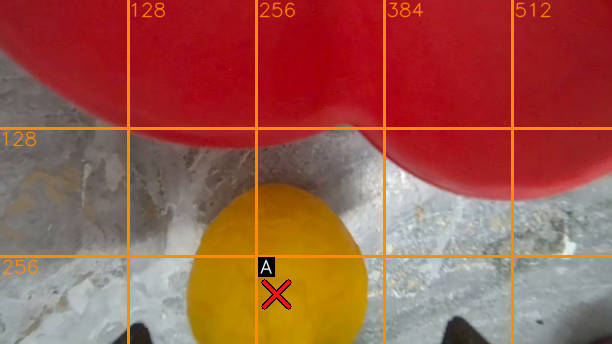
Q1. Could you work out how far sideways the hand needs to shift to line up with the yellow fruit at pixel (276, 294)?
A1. Left: 0.004 m

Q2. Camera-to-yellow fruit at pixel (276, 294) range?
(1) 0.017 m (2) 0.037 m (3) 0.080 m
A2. 3

